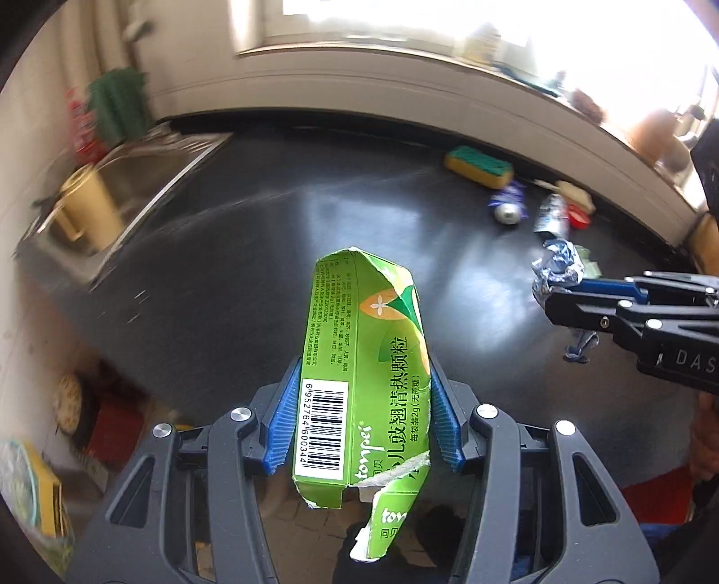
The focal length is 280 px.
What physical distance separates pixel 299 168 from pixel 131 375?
36.1 cm

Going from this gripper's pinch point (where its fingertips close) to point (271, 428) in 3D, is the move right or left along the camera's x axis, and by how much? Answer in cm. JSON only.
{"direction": "left", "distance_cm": 2.6}

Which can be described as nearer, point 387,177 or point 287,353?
point 287,353

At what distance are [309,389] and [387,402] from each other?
0.030 meters

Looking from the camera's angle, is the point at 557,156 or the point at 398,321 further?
the point at 557,156

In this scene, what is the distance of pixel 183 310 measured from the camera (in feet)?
0.806

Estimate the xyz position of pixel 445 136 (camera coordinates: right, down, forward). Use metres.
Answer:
(0.152, -0.278, 0.426)

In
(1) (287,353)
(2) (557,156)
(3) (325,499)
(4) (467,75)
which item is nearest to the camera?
(3) (325,499)

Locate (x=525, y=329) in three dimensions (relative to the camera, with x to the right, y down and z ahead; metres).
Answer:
(0.176, 0.040, 0.256)

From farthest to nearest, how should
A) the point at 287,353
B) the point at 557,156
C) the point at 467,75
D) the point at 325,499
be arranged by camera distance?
the point at 557,156, the point at 467,75, the point at 287,353, the point at 325,499

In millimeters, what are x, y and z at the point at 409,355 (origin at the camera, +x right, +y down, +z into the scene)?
(19, 25, 104)

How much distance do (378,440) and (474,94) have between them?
19.93 inches

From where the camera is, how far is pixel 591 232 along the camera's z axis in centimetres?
36.9

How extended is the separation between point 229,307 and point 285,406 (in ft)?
0.644

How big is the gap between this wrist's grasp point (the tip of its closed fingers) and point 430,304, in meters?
0.154

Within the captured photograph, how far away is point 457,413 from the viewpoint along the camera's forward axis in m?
0.076

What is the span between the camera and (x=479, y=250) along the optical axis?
31.2cm

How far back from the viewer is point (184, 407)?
193mm

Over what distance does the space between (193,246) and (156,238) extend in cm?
7.9

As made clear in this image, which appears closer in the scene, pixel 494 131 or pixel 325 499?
pixel 325 499

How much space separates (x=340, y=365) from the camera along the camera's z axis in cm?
10.5

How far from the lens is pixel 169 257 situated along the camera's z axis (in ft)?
0.929

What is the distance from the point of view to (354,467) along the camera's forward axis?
0.083 m

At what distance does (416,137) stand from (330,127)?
0.550 ft

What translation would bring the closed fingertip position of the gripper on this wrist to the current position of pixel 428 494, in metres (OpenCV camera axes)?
(0.053, 0.125, 0.038)

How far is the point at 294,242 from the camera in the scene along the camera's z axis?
0.302 meters

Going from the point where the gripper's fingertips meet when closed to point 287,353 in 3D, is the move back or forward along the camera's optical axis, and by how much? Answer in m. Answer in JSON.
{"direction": "forward", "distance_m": 0.100}
